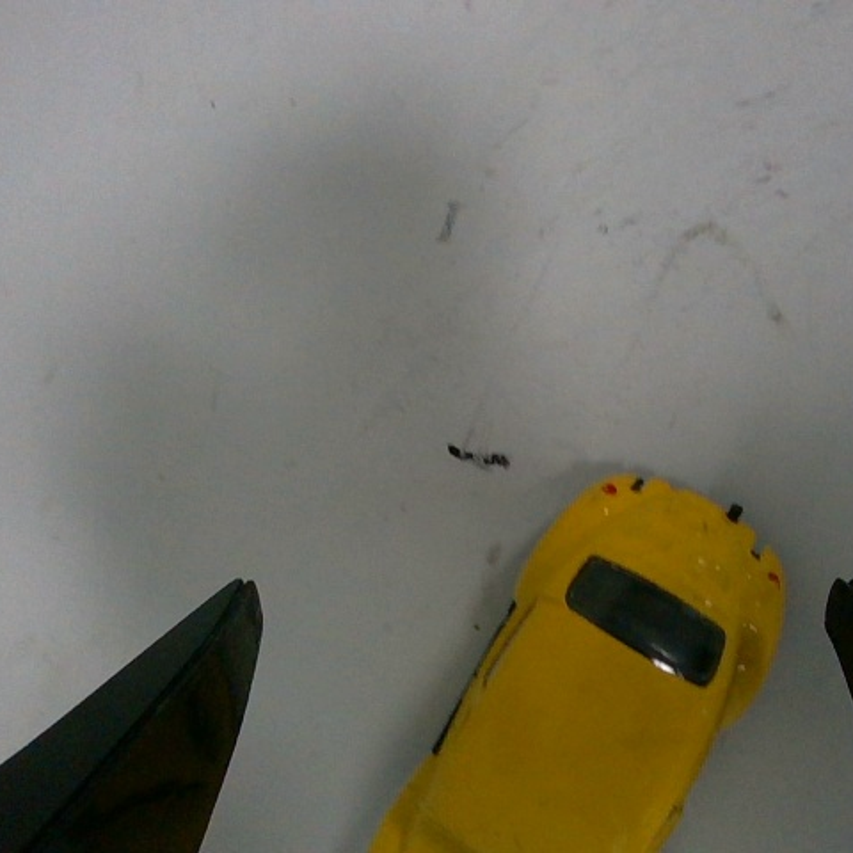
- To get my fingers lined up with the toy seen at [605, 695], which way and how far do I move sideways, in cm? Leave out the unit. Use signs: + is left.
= -1.3
